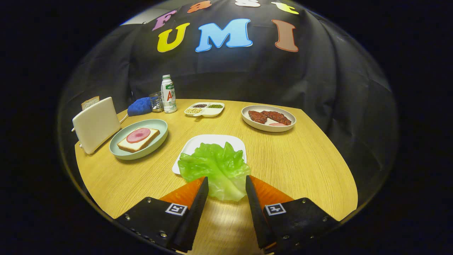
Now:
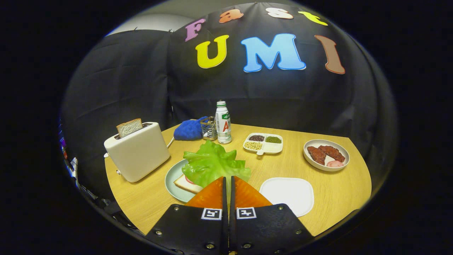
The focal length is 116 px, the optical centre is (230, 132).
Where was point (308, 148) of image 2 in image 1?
[249, 111]
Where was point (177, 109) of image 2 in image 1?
[135, 93]
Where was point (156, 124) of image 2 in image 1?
[110, 97]
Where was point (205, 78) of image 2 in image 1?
[162, 60]
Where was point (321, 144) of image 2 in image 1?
[264, 109]
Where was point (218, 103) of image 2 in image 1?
[163, 76]
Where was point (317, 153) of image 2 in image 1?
[256, 115]
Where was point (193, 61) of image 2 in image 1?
[153, 47]
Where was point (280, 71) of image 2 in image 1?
[228, 48]
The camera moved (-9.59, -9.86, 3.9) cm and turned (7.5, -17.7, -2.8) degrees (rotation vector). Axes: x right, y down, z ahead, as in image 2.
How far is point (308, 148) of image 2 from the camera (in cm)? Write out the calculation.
Match in image 1: (249, 111)
Lens distortion: too large to triangulate
Depth ≈ 37.4 cm
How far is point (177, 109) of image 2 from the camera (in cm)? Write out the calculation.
Match in image 1: (135, 93)
Lens distortion: too large to triangulate
Depth ≈ 104.5 cm
